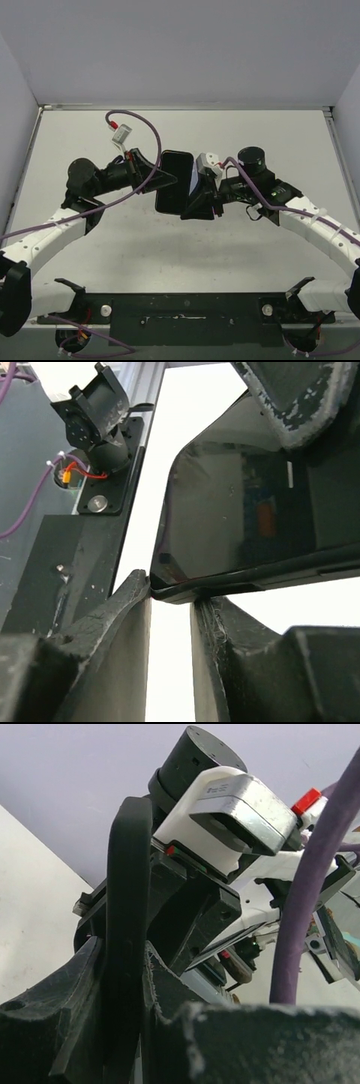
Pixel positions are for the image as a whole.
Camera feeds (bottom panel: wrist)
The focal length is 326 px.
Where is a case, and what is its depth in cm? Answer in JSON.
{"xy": [126, 927], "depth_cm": 9.1}
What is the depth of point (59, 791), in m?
0.72
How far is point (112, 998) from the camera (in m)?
0.10
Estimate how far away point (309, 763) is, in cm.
70.3
